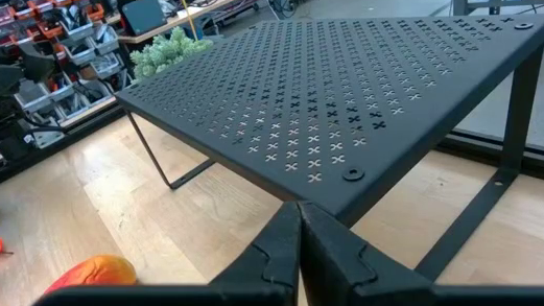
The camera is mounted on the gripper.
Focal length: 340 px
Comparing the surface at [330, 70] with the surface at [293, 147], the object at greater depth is the surface at [330, 70].
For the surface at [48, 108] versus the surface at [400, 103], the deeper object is the surface at [48, 108].
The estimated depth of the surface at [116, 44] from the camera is 209.8 centimeters.
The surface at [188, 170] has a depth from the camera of 45.7 centimeters.
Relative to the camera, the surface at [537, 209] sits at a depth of 26.1 centimeters.
